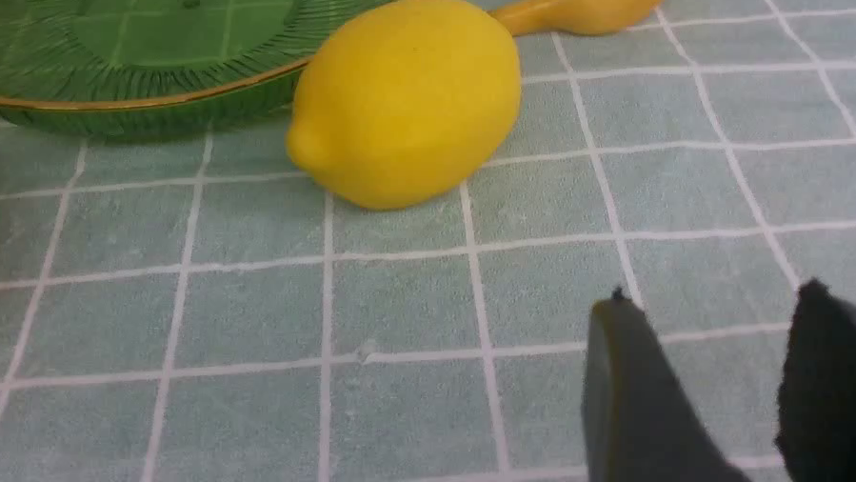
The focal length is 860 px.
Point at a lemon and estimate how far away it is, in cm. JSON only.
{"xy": [408, 88], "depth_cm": 25.9}
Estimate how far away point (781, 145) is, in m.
0.308
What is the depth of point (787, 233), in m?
0.278
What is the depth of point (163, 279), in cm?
28.6
